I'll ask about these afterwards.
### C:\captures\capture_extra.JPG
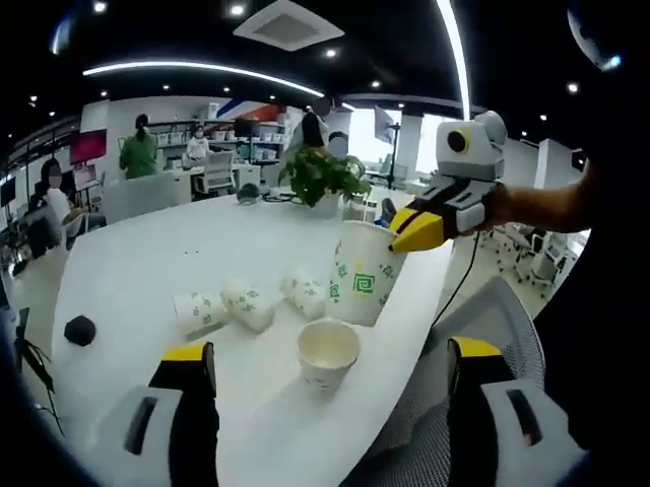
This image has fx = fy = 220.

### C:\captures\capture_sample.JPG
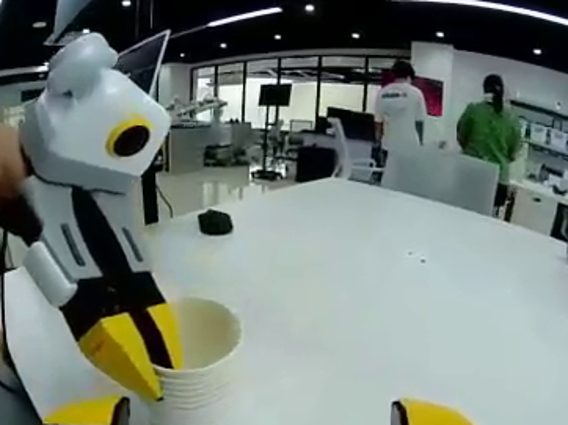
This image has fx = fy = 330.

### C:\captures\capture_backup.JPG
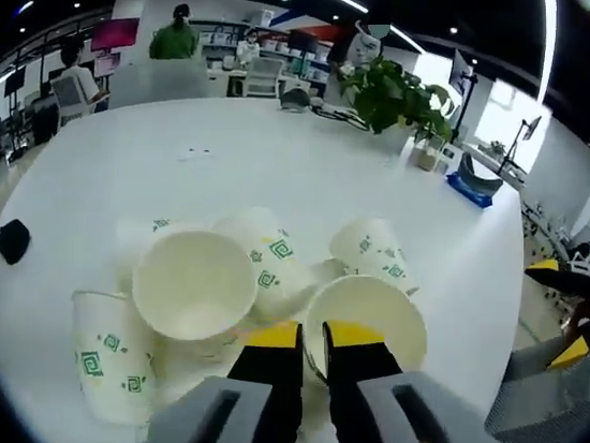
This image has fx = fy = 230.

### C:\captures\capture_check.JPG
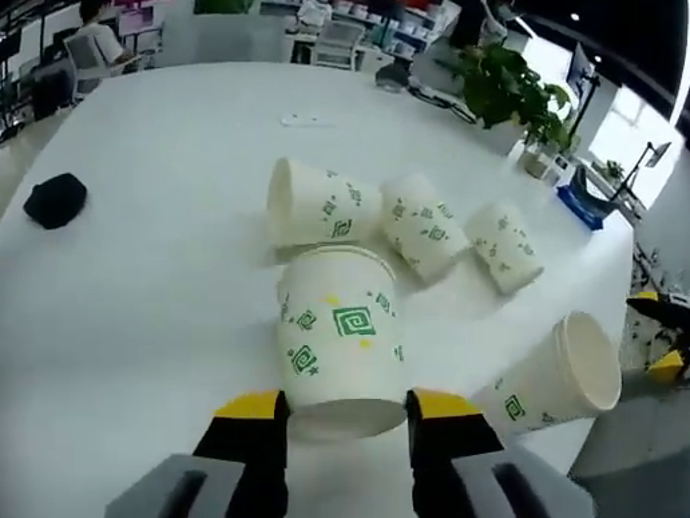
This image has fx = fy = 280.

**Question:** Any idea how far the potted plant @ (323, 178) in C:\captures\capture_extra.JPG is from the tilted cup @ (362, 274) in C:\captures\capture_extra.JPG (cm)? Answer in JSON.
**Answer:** {"value_cm": 68.6}

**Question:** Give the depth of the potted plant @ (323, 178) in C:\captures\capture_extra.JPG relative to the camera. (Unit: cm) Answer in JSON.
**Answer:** {"value_cm": 79.8}

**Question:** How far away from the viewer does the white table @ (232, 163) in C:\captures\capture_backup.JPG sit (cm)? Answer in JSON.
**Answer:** {"value_cm": 38.9}

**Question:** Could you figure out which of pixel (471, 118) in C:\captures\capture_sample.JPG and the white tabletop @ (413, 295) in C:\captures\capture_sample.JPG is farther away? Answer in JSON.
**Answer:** {"value": "pixel (471, 118) in C:\\captures\\capture_sample.JPG"}

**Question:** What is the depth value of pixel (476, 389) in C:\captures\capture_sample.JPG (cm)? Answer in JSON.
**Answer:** {"value_cm": 26.7}

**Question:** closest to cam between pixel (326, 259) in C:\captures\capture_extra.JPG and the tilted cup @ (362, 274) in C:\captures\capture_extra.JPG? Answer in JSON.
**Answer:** {"value": "tilted cup @ (362, 274) in C:\\captures\\capture_extra.JPG"}

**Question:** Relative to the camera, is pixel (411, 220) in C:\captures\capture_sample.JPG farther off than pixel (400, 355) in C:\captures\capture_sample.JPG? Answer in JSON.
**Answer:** {"value": true}

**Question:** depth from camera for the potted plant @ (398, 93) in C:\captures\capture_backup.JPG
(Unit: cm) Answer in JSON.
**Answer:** {"value_cm": 50.3}

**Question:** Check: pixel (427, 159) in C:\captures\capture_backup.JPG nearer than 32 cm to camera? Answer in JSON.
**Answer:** {"value": false}

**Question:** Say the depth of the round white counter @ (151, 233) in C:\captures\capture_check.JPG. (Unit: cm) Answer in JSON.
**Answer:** {"value_cm": 20.7}

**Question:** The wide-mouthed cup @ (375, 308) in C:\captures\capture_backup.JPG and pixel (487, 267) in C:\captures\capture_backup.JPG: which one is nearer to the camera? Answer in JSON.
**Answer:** {"value": "wide-mouthed cup @ (375, 308) in C:\\captures\\capture_backup.JPG"}

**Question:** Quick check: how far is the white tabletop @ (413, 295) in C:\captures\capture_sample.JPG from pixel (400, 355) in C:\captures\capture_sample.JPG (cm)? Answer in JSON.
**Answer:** {"value_cm": 14.8}

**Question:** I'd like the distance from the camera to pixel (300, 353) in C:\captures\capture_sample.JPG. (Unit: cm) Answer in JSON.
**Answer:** {"value_cm": 32.4}

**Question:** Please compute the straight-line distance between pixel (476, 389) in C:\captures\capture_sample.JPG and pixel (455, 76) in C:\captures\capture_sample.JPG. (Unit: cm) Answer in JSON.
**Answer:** {"value_cm": 529.4}

